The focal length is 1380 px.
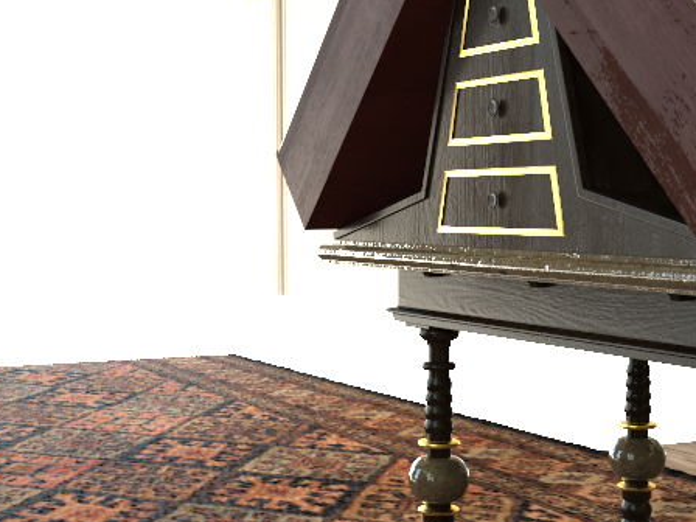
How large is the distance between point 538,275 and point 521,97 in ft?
1.22

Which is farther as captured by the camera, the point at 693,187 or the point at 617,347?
the point at 617,347

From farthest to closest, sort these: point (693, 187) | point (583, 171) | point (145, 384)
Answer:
point (145, 384) → point (583, 171) → point (693, 187)

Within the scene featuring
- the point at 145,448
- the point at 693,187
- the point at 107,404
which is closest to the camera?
the point at 693,187

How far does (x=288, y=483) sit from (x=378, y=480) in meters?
0.41

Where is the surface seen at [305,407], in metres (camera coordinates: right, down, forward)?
(-0.26, 0.92, 8.56)

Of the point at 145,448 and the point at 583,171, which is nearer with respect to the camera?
the point at 583,171

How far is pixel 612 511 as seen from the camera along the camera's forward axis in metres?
5.59

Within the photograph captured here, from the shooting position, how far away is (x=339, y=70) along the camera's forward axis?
330 cm

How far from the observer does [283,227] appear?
1944 cm

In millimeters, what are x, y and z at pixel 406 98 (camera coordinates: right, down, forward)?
(137, -380, 3246)

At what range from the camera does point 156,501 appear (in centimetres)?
589

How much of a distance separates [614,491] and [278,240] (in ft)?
44.8

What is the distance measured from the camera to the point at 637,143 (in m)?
2.28

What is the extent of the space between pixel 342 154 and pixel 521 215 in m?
0.68

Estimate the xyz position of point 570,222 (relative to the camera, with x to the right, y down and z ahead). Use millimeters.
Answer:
(426, -72, 2623)

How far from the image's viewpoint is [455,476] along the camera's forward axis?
3.44m

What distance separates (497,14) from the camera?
282 centimetres

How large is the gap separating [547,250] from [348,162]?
80 centimetres

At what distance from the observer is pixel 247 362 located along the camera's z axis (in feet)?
36.2

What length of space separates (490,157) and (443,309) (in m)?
0.55

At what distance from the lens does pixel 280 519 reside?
5529 millimetres

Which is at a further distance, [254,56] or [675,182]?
[254,56]
